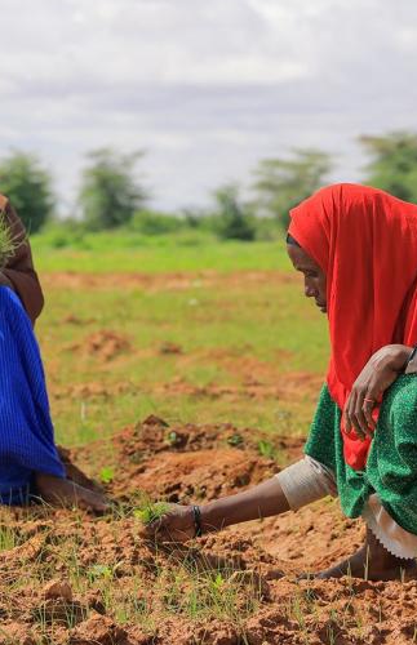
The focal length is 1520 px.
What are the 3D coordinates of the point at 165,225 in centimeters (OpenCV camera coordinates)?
(-111, -254, 3954)

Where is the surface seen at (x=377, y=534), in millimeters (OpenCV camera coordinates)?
(547, 686, 4980)

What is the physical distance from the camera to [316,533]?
6058 mm

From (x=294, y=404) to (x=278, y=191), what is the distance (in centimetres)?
3394

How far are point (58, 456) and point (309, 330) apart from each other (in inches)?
356

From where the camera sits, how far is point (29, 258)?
20.9ft

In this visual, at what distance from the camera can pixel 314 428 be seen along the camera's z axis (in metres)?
5.06

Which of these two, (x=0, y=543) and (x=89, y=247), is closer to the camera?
(x=0, y=543)

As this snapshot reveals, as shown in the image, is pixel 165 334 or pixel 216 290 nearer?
pixel 165 334

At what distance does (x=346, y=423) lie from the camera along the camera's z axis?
4.65 meters

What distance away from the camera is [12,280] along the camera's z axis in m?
6.24

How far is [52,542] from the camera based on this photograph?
5.38 metres

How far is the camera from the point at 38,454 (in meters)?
6.12

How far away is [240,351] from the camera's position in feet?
44.3

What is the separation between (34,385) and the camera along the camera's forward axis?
6.23 meters

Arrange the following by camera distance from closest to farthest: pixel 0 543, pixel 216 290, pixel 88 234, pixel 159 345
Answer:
pixel 0 543
pixel 159 345
pixel 216 290
pixel 88 234

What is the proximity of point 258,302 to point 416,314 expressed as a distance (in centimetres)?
1368

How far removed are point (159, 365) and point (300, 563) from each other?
6.64m

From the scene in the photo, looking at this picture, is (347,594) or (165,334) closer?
(347,594)

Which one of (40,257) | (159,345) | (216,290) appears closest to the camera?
(159,345)

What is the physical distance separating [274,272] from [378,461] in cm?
1870

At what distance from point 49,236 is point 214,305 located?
1700 cm

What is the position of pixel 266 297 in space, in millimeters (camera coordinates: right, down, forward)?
(727, -316, 19093)
